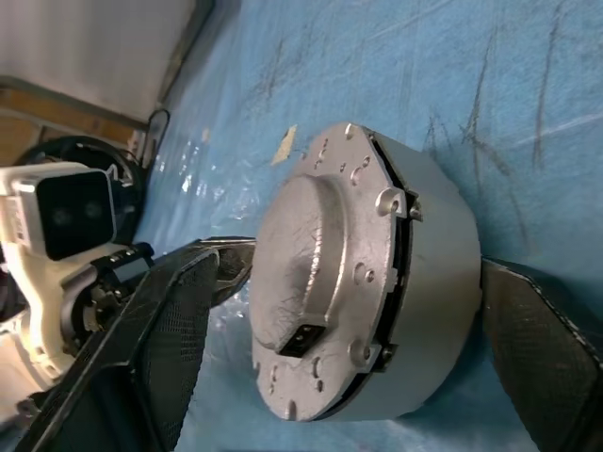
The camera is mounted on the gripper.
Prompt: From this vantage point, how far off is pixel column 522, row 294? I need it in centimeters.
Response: 7.7

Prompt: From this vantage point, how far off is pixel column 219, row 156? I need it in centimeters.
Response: 37.7

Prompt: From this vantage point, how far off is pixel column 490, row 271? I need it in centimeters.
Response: 8.8

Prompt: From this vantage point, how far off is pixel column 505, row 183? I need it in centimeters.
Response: 10.9

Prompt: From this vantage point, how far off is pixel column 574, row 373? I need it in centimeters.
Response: 6.3

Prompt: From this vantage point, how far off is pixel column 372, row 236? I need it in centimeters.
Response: 8.5

